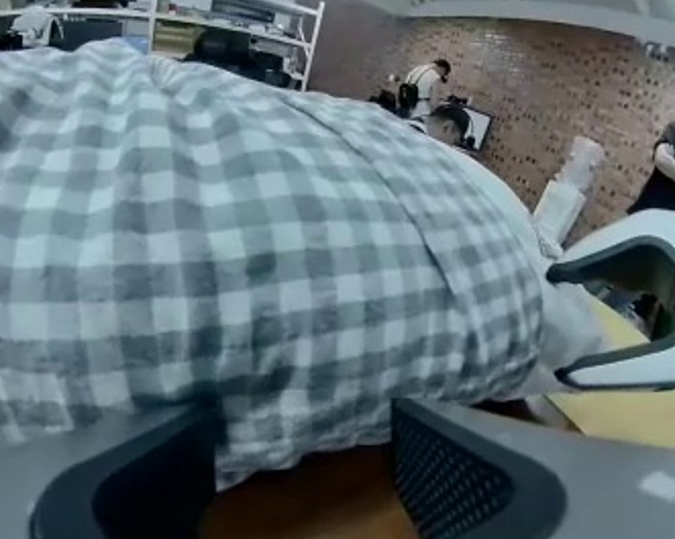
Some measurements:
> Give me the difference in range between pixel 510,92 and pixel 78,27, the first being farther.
1.37 m.
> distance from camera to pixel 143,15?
2.13 m.
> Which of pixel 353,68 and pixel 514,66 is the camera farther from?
Pixel 353,68.
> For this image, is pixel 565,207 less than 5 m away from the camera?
Yes.
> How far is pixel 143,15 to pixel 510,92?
4.04 m.
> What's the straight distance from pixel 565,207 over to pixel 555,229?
0.22 m.
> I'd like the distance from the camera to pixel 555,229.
2.49 m.
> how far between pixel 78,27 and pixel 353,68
4.40 m.
